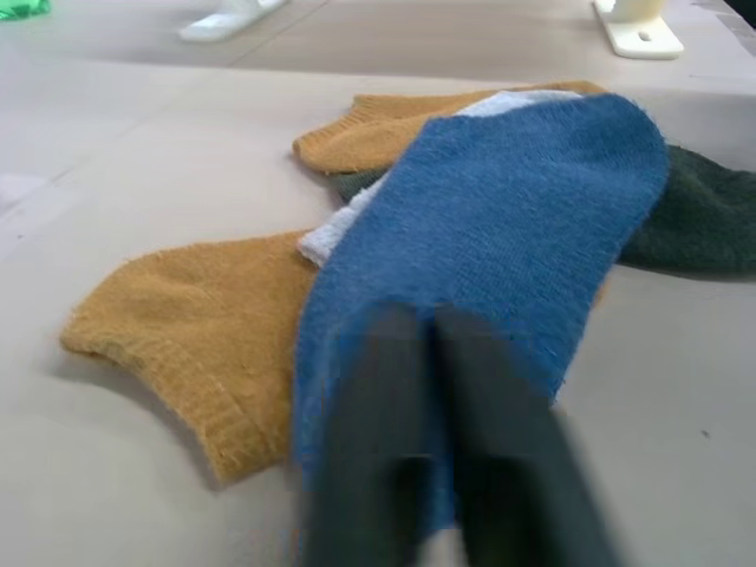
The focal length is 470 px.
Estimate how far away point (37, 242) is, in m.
0.192
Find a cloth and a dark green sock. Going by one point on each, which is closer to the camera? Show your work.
Cloth: at (532, 195), depth ≈ 14.3 cm
Dark green sock: at (699, 230), depth ≈ 17.1 cm
Compare the depths: 14.3 < 17.1
Answer: cloth
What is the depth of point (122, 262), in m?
0.180
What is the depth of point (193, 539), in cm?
10.5
